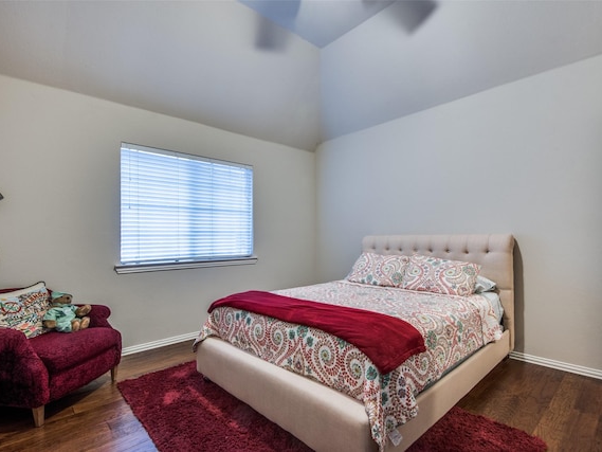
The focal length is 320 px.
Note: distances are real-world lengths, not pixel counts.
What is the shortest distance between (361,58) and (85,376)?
370cm

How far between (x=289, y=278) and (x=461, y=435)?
9.71 feet

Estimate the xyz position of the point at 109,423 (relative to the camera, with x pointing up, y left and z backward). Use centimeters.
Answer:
(-120, 116, -196)

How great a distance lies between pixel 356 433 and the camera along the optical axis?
1.44 metres

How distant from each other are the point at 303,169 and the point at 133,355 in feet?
10.1

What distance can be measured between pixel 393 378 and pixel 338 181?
10.7 ft

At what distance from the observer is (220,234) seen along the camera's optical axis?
12.8 feet

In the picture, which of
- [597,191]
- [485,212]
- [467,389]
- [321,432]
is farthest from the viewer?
[485,212]

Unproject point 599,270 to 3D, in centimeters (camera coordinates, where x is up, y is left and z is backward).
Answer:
(-35, -234, -256)

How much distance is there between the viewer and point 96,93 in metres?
2.92

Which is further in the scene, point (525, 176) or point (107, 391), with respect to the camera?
point (525, 176)

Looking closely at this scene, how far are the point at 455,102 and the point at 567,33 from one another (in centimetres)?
98

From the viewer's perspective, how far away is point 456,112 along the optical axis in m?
3.34

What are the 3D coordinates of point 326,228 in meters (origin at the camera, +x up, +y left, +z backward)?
(-0.03, -0.36, -4.69)

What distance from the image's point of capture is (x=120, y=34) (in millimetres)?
2637

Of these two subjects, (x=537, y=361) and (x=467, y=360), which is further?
(x=537, y=361)

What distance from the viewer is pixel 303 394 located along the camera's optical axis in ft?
5.55

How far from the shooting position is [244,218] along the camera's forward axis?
162 inches

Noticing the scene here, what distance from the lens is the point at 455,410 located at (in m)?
2.06

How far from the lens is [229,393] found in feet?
7.44

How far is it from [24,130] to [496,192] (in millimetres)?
4142

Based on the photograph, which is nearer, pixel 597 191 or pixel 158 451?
pixel 158 451

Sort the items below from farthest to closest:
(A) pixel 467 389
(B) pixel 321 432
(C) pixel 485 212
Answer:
(C) pixel 485 212 → (A) pixel 467 389 → (B) pixel 321 432
